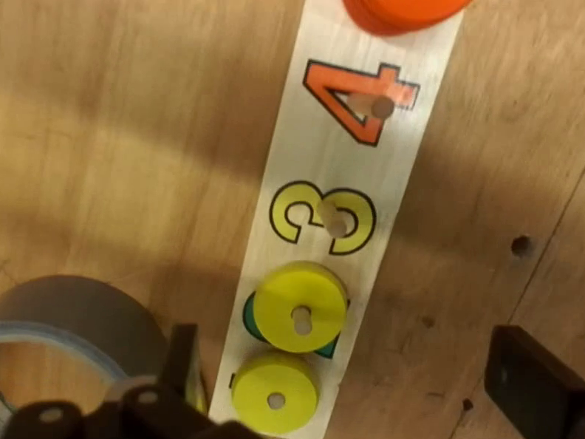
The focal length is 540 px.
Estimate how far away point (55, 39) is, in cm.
20.2
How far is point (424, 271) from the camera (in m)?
0.227
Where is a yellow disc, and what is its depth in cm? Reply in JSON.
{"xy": [257, 403], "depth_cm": 23.1}
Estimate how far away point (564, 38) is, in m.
0.195
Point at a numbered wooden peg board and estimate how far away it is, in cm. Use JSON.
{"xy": [337, 163], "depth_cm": 21.3}
